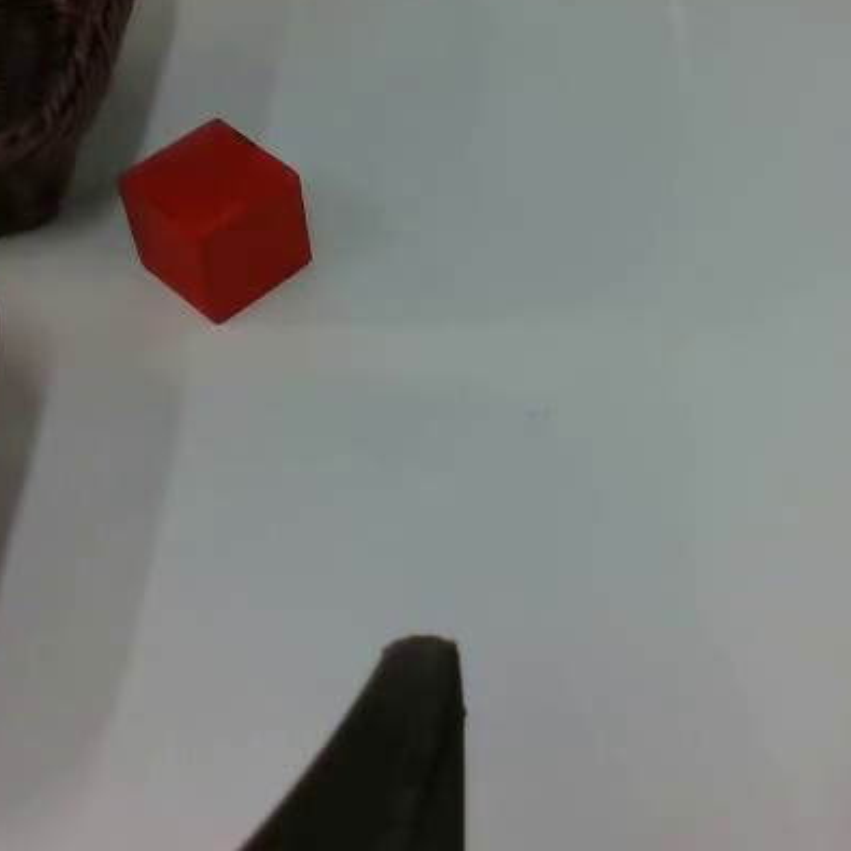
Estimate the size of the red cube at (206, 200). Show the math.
Actual size ≈ 6.5 cm
Endpoints: (170, 146), (267, 289)
Size in pixels = √((267 − 170)² + (289 − 146)²) = 173 px
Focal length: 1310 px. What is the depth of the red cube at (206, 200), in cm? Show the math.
Depth = focal length × actual size / size in pixels = 1310 × 6.5 / 173 = 49.2 cm
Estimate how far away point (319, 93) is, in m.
0.607
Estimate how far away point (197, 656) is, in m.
0.423
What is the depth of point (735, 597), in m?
0.438
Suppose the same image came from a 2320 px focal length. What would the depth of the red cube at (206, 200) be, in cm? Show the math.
Depth = focal length × actual size / size in pixels = 2320 × 6.5 / 173 = 87.2 cm
